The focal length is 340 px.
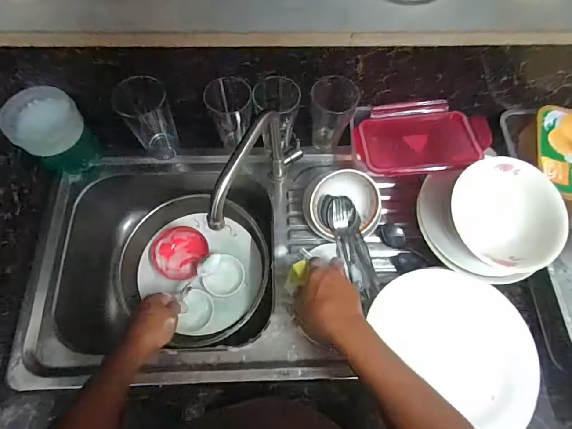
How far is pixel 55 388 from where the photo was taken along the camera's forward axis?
56.5 cm

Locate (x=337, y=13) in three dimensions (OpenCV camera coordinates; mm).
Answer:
(53, -207, 355)

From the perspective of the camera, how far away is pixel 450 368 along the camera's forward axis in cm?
51.3

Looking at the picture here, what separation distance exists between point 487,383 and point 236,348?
38.1 centimetres

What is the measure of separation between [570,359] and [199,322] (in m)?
0.63

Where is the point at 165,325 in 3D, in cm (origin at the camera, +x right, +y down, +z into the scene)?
(-18.2, 16.7, 51.6)

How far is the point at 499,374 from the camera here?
49.7 centimetres

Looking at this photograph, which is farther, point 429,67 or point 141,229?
point 141,229

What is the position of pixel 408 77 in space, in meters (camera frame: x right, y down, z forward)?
(0.217, -0.242, 0.607)

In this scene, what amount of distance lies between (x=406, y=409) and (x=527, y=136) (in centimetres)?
59.5

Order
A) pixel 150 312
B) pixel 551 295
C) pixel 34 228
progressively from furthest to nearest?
pixel 34 228, pixel 551 295, pixel 150 312

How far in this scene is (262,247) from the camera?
73.3 cm

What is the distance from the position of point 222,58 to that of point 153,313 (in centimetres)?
41.8

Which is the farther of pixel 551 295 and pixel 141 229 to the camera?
pixel 141 229

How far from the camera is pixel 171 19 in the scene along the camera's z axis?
0.37m

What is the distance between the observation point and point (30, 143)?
1.935ft

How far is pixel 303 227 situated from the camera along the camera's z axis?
2.131 feet

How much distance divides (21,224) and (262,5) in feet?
1.89

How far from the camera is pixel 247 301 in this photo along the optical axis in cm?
69.6

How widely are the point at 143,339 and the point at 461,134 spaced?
2.071 feet

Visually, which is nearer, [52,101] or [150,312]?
[150,312]

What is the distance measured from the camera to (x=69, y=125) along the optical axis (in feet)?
1.99

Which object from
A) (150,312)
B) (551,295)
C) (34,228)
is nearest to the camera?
(150,312)
